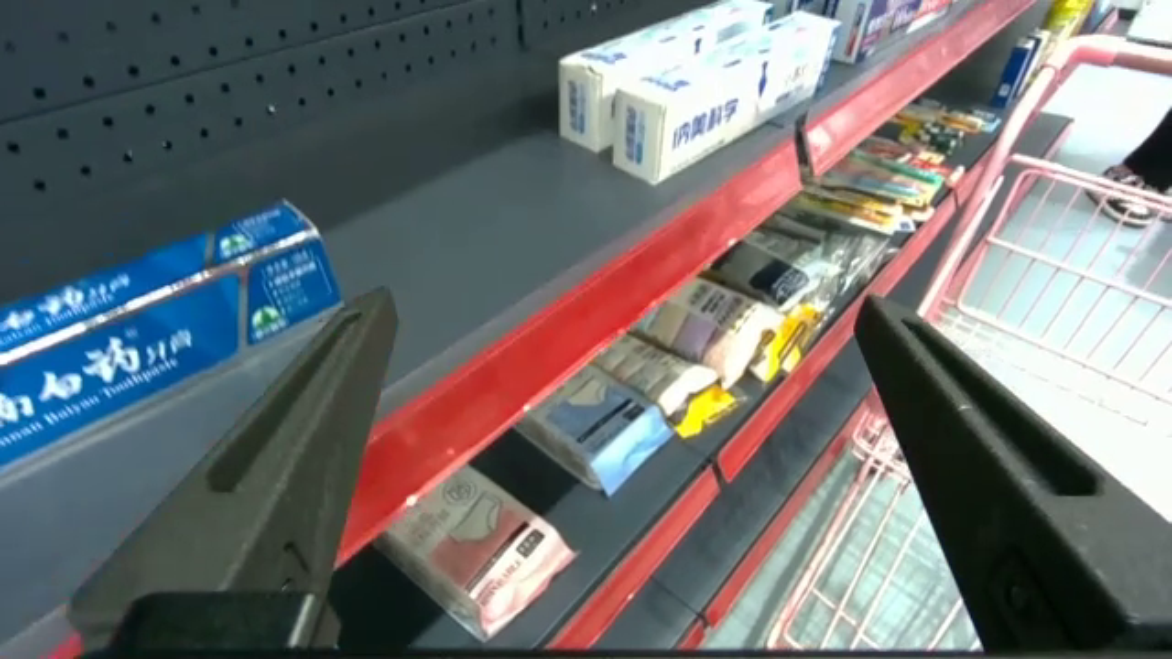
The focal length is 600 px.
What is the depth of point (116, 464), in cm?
23.3
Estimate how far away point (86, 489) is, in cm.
22.5
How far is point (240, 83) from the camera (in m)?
0.432
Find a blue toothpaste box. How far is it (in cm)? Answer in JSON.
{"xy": [107, 339], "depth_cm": 22.9}
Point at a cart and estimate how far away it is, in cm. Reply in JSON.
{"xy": [1048, 299], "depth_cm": 169.6}
